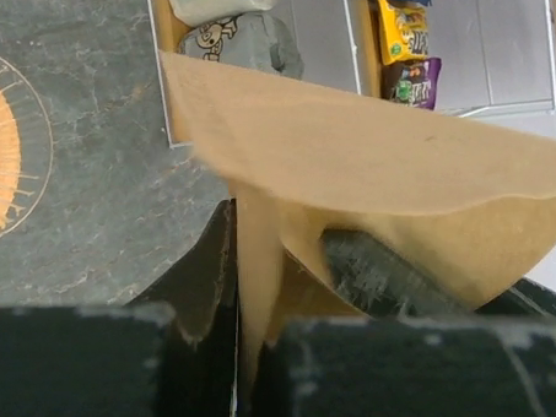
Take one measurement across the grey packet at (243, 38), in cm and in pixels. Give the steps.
Actual size ~ 12.1 cm
Endpoints: (196, 28), (296, 49)
Size in pixels = sqrt((296 - 196)**2 + (49 - 28)**2) = 102 px
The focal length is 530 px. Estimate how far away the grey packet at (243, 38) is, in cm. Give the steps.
Distance from the camera = focal length * actual size / size in pixels = 530 * 12.1 / 102 = 62.9 cm
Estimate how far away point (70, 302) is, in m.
0.506
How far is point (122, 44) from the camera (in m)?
0.584
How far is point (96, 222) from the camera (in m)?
0.539
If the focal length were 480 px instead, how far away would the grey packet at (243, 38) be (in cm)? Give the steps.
Distance from the camera = focal length * actual size / size in pixels = 480 * 12.1 / 102 = 56.9 cm
